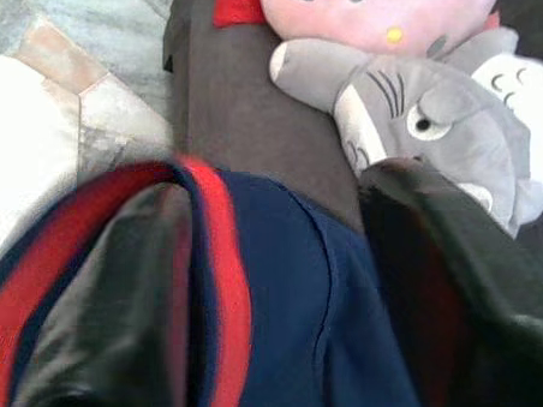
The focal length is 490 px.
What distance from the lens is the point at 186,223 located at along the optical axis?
0.274 ft

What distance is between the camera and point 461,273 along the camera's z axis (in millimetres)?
64

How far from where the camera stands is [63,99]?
1051 mm

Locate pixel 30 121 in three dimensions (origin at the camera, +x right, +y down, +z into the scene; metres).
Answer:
(-0.507, -0.172, 0.982)

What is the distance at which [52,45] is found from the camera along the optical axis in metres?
1.109

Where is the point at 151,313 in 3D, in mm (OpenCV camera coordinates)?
(-15, 14, 60)

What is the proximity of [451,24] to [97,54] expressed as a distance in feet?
2.816

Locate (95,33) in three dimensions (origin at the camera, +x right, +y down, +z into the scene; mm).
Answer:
(-445, -430, 1201)

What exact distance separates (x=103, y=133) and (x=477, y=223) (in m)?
1.084

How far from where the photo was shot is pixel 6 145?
3.055 ft

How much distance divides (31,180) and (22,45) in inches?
14.04

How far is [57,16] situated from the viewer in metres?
1.158

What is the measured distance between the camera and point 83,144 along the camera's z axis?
1.020m

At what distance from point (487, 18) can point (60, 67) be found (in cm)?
87.8

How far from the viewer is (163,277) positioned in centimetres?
6.5

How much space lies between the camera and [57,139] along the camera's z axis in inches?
39.19

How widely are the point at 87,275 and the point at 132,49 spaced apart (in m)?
1.288
